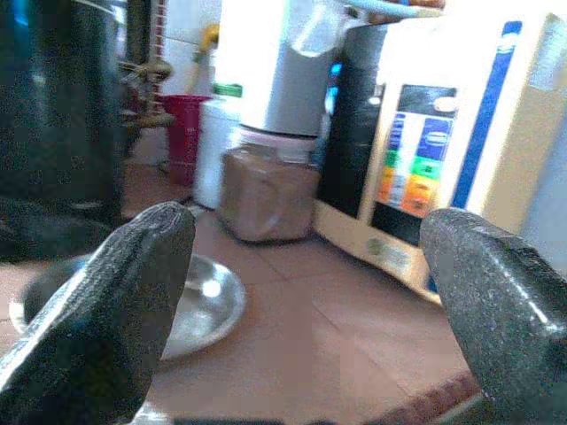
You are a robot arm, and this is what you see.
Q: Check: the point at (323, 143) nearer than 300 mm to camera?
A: no
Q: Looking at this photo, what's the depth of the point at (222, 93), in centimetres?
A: 53.5 cm
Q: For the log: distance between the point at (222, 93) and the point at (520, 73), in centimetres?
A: 38.3 cm
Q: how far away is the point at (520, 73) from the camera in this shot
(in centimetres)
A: 28.8 cm
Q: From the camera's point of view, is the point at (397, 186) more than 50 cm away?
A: no
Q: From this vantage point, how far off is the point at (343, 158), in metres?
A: 0.442 m
